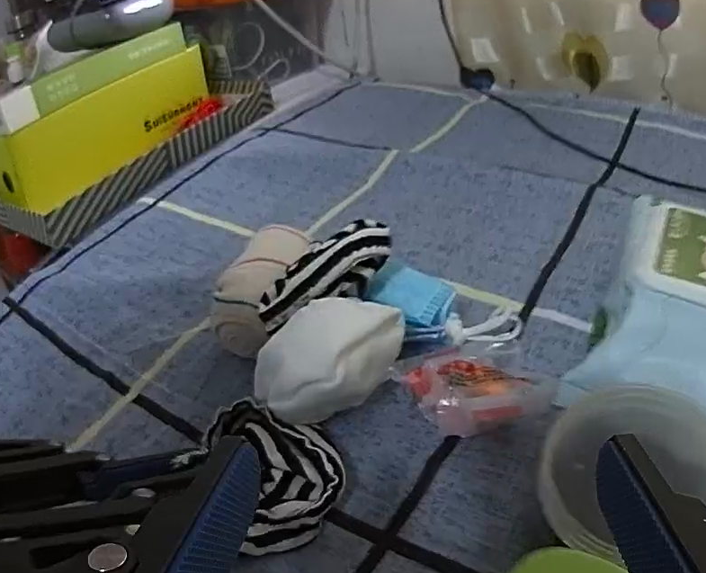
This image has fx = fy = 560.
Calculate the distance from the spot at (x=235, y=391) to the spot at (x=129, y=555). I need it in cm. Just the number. 21.0
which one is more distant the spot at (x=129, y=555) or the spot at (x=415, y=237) spot at (x=415, y=237)
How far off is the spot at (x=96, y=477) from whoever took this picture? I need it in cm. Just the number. 19.2
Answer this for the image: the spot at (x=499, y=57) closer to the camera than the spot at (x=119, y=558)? No.
